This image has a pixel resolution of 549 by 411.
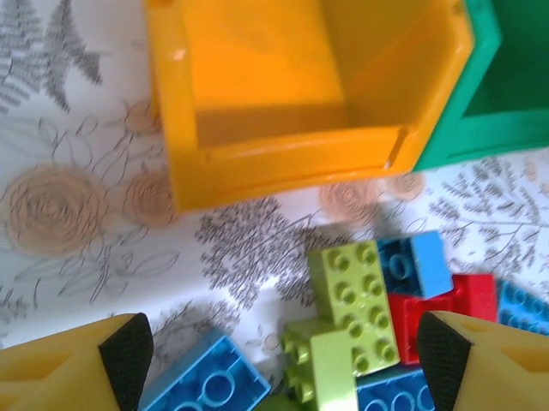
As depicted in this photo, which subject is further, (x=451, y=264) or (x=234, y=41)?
(x=451, y=264)

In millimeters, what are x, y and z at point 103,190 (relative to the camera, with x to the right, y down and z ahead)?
(-79, -7, 150)

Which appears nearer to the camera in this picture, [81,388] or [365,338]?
[81,388]

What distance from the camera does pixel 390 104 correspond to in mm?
165

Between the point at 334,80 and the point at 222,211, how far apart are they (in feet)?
0.340

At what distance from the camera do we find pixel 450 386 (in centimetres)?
7.7

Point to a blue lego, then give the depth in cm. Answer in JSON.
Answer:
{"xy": [206, 378], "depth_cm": 13.3}

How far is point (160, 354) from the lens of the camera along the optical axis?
149 mm

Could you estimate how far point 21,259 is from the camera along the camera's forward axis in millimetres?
136

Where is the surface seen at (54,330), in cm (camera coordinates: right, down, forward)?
(-9.2, 5.1, 13.7)

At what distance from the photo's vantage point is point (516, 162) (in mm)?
247

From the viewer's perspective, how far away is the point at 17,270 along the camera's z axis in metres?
0.136

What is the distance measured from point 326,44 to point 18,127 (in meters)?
0.165

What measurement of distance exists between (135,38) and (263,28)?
69 millimetres

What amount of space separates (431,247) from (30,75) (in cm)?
20.5

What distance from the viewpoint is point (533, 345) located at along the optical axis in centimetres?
6.9

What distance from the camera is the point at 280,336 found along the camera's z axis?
6.63 inches

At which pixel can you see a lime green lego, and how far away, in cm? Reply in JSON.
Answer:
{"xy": [356, 304], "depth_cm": 16.4}

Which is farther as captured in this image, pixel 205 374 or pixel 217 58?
pixel 217 58
